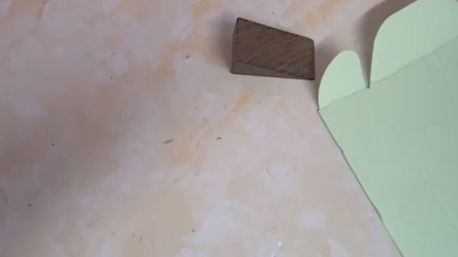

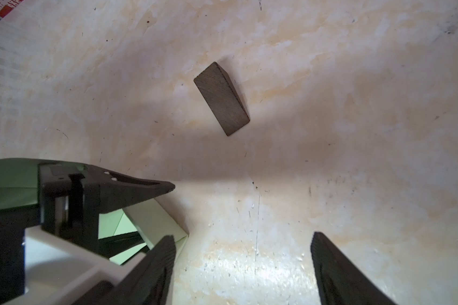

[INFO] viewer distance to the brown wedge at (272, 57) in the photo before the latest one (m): 0.275
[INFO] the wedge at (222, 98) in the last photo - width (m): 0.032
